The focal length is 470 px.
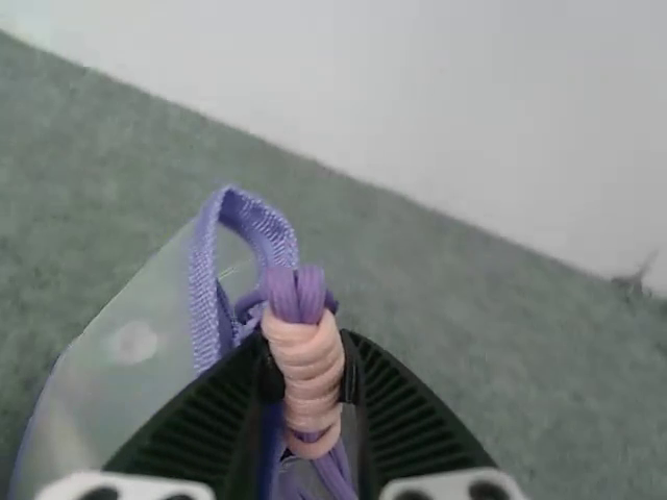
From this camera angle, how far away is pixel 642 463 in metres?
0.39

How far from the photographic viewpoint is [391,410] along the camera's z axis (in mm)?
95

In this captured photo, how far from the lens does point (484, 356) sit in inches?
15.50

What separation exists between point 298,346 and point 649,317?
0.52 m

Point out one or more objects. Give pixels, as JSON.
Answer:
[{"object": "pull cord", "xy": [297, 297]}]

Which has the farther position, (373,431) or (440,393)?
(440,393)

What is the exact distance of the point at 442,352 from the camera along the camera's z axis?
0.38 m

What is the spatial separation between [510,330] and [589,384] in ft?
0.27

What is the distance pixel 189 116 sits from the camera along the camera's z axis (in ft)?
1.44

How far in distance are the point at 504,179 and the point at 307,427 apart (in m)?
0.40

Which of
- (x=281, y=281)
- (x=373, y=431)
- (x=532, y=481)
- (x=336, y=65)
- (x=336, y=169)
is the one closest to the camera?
(x=373, y=431)

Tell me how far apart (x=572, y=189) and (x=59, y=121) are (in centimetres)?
45.7

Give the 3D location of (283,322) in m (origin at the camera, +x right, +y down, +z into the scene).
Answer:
(-0.014, 0.017, 0.111)

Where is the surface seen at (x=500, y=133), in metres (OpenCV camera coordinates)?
(0.141, -0.105, 0.425)

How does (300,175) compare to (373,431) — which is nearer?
(373,431)

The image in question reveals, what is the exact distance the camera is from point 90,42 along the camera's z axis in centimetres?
43.1

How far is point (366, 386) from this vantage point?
0.340 feet

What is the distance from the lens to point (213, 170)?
409 mm
